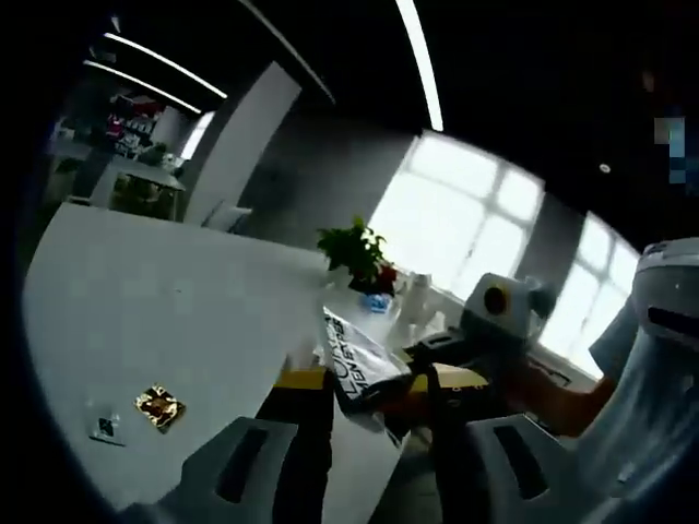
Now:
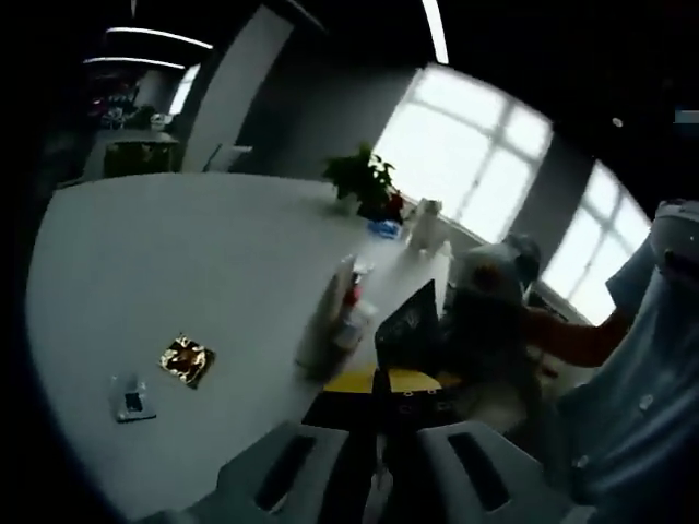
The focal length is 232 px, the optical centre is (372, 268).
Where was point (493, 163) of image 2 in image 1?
[486, 230]
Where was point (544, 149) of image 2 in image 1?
[536, 211]
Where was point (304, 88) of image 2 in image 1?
[306, 154]
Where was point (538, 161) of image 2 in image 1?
[531, 224]
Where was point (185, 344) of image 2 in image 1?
[159, 393]
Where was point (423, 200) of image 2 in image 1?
[412, 274]
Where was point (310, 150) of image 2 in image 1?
[309, 217]
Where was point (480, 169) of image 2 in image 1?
[474, 238]
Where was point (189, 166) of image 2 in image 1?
[190, 217]
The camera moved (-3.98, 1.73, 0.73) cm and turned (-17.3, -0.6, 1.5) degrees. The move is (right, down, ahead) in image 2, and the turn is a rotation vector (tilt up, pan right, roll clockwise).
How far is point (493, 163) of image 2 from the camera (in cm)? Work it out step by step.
Match in image 1: (486, 230)
Lens distortion: too large to triangulate
Estimated depth ≈ 203.1 cm
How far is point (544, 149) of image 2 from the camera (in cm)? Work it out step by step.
Match in image 1: (536, 211)
Lens distortion: too large to triangulate
Estimated depth ≈ 173.8 cm
